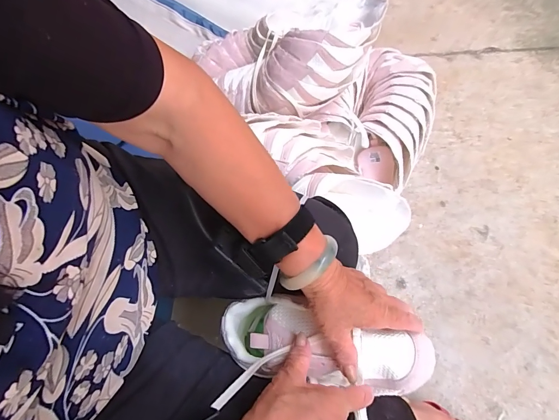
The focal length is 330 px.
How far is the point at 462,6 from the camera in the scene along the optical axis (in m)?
1.010

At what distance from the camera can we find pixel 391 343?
1.150 feet

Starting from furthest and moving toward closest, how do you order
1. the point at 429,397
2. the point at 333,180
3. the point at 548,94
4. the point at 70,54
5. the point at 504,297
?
1. the point at 548,94
2. the point at 504,297
3. the point at 429,397
4. the point at 333,180
5. the point at 70,54

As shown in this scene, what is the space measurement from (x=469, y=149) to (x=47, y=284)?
3.072ft

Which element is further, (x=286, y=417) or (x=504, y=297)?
(x=504, y=297)

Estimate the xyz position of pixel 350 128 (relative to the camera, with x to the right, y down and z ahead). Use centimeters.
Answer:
(15.8, -18.1, 74.3)

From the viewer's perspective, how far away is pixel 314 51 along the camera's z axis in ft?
1.902

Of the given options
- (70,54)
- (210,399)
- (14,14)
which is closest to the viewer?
(14,14)

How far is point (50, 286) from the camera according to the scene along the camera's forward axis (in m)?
0.216

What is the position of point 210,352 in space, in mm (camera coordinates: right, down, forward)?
(-79, 164, 385)

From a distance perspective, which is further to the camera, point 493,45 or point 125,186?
point 493,45

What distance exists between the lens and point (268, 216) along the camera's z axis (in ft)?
0.928

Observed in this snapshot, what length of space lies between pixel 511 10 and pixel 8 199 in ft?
4.415

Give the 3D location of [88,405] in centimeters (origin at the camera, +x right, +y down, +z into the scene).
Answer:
(-16.0, 16.3, 28.0)

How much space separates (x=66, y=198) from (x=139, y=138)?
7.2 cm

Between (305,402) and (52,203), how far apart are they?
0.245m

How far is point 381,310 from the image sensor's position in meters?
0.327

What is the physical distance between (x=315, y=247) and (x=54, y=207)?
0.660 feet

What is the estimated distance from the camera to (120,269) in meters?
0.297

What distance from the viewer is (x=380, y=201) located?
23.36 inches

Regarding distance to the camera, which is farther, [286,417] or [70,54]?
[286,417]

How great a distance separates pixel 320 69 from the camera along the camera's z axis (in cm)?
59.2

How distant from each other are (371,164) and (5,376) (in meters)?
0.712
